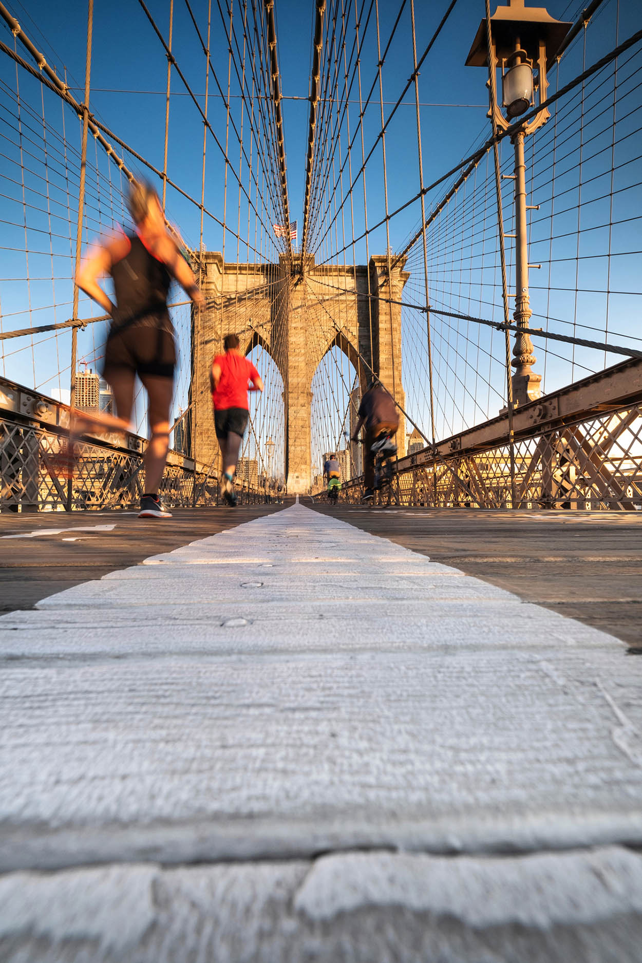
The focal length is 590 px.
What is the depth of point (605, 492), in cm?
439.2
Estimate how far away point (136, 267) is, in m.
3.52
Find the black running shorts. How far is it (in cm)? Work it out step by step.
Position in the image: (142, 346)
Opposite edges: (105, 354), (173, 340)
Span in the image = √((173 - 105)² + (354 - 340)²) = 69 px
Actual span ≈ 42.2 cm
Distance = focal length × actual span / span in the image = 590 × 42.2 / 69 = 360.8 cm
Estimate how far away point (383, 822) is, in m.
1.15
